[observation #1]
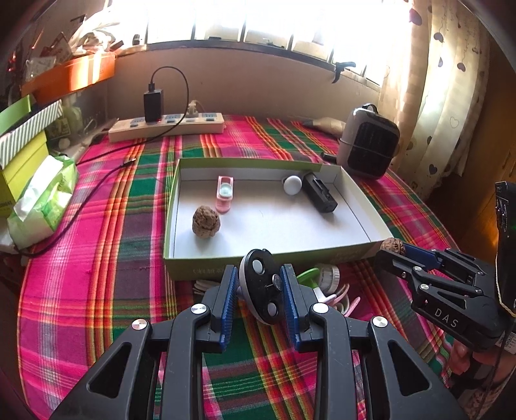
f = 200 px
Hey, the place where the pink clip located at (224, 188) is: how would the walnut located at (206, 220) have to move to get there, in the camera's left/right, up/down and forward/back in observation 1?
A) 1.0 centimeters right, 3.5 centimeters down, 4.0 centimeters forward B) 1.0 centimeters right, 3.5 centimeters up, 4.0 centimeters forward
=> B) 1.0 centimeters right, 3.5 centimeters up, 4.0 centimeters forward
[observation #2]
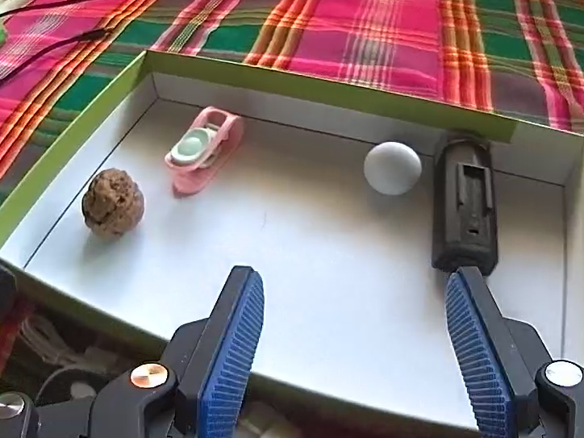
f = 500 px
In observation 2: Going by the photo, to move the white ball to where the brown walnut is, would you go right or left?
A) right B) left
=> B) left
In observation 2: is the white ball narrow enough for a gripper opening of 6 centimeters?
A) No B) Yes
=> B) Yes
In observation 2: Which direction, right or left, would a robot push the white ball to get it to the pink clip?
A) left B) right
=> A) left
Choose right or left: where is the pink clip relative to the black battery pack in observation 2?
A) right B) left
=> B) left
